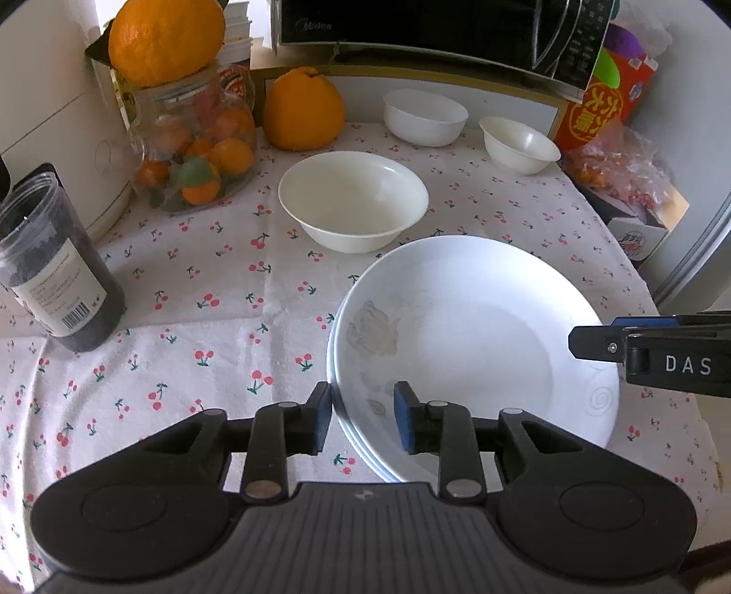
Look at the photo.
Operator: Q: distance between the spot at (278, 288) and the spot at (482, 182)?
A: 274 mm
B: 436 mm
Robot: A
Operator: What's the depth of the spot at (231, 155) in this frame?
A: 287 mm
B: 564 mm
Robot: A
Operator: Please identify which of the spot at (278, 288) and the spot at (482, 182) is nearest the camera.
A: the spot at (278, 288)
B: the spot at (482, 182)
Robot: A
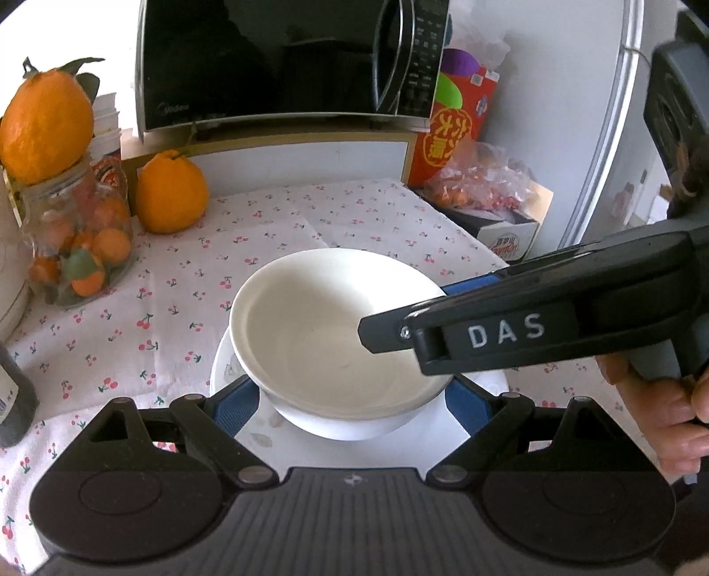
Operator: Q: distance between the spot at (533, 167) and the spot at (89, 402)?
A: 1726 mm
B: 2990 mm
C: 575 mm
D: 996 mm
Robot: D
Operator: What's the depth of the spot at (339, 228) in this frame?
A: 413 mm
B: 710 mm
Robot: A
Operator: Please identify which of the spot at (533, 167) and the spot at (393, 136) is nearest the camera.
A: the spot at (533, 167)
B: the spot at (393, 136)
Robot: B
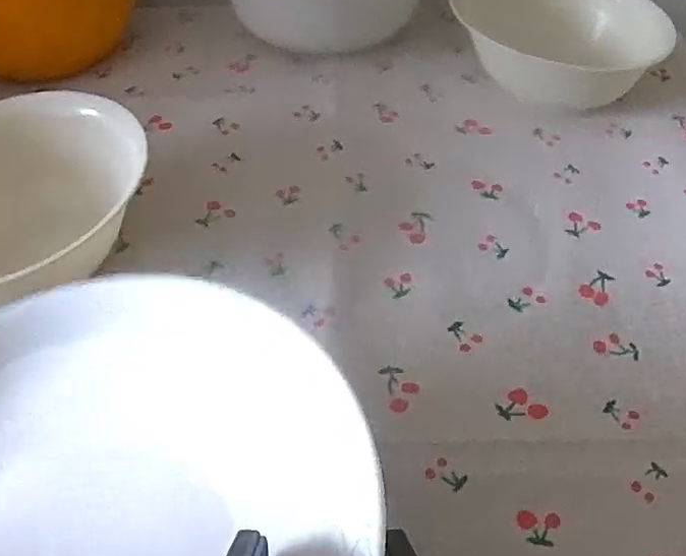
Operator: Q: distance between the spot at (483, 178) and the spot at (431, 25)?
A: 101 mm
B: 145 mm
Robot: B
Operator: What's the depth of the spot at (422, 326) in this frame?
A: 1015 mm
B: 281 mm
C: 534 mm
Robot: B
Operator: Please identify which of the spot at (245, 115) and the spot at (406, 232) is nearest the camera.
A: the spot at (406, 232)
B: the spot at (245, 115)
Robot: A
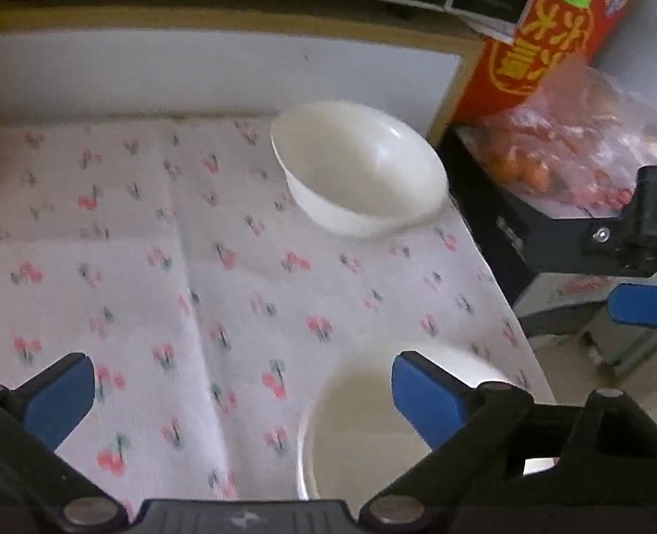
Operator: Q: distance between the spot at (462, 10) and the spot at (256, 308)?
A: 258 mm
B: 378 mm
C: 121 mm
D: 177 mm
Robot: A
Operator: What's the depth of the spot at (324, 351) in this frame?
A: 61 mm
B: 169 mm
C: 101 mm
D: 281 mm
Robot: D
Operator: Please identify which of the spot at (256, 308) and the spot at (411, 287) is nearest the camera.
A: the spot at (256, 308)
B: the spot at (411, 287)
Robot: A
